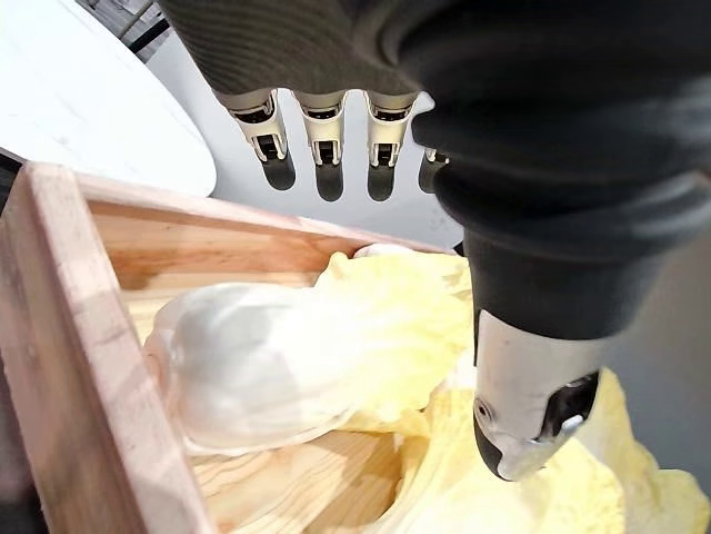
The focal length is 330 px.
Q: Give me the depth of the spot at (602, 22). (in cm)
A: 4.0
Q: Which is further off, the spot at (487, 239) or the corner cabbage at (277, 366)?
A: corner cabbage at (277, 366)
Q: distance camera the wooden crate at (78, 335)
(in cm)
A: 9.4
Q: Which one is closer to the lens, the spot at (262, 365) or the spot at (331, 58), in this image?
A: spot at (331, 58)
